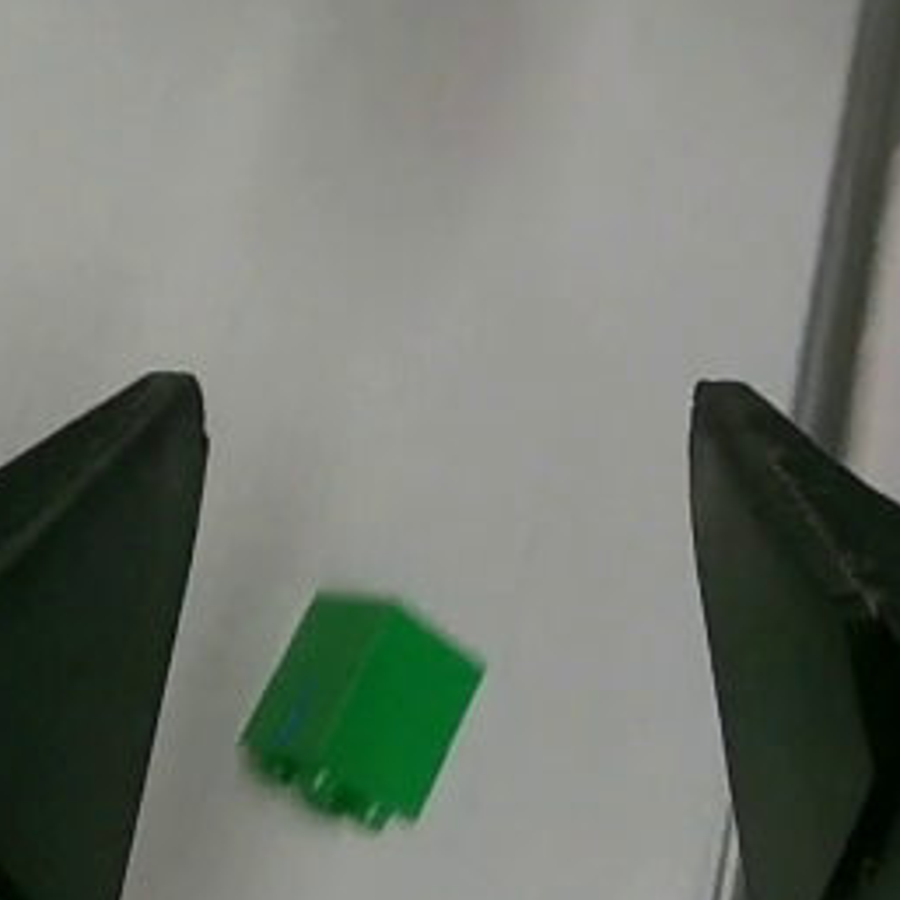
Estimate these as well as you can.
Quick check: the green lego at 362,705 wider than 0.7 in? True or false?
True.
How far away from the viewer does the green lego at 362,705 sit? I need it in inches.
11.7 in from the camera.
